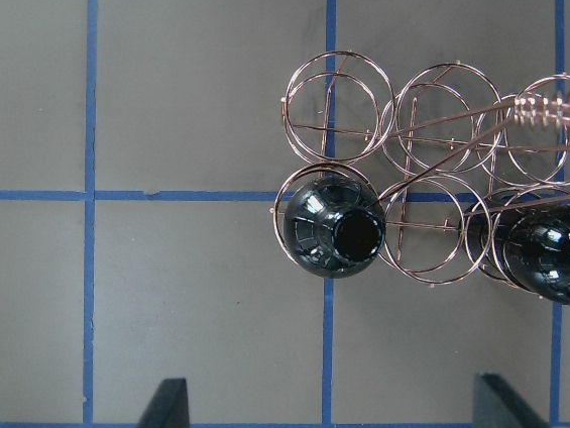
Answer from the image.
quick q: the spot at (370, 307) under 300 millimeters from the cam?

no

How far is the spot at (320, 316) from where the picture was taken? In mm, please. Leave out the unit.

476

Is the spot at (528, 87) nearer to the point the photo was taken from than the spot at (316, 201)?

no

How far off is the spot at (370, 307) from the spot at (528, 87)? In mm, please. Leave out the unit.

272

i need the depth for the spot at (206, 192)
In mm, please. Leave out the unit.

474

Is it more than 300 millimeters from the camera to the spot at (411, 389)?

yes

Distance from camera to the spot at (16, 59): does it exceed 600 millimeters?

no

